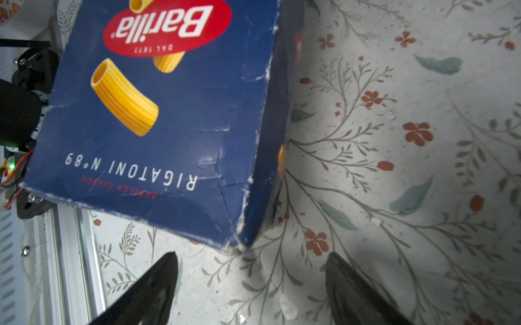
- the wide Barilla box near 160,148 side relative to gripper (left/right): left
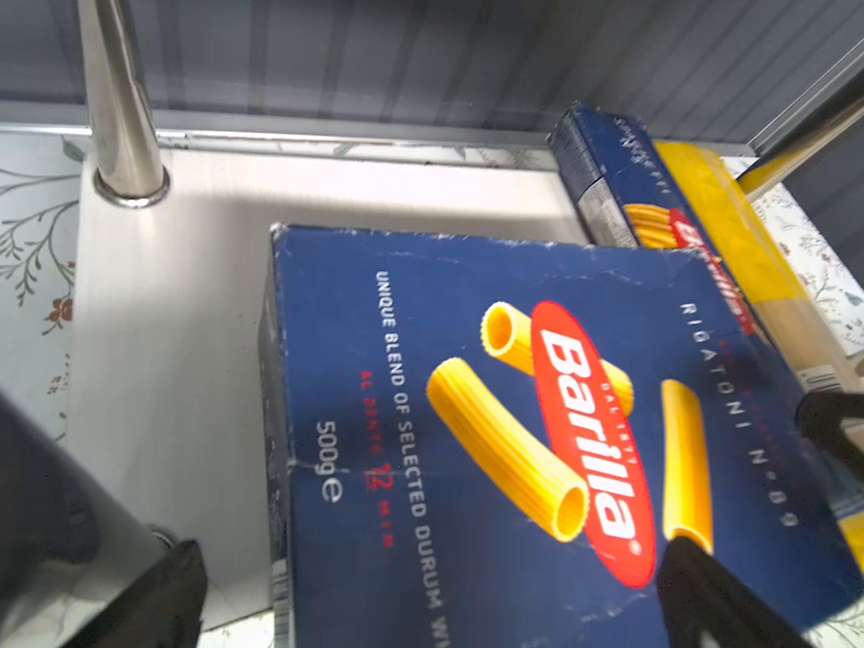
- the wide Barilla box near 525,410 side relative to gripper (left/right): right
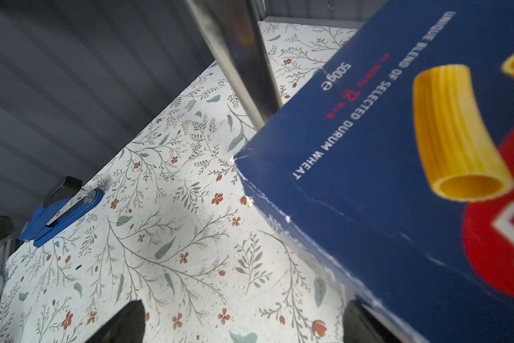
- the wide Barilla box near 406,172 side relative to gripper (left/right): right
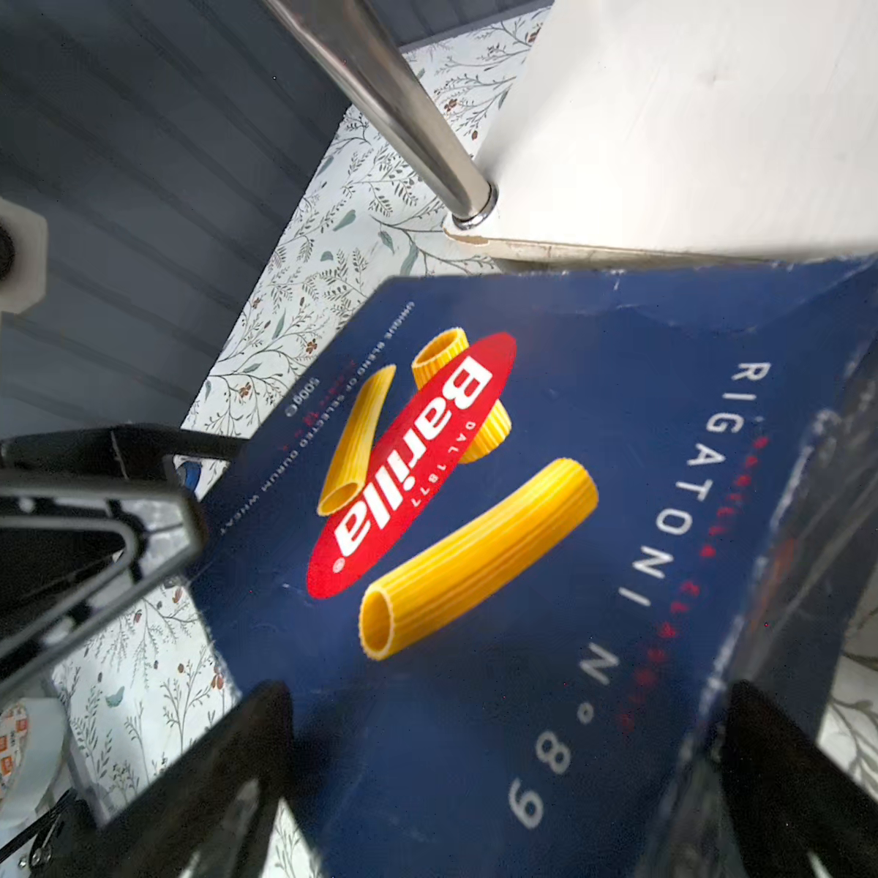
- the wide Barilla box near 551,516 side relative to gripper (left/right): right
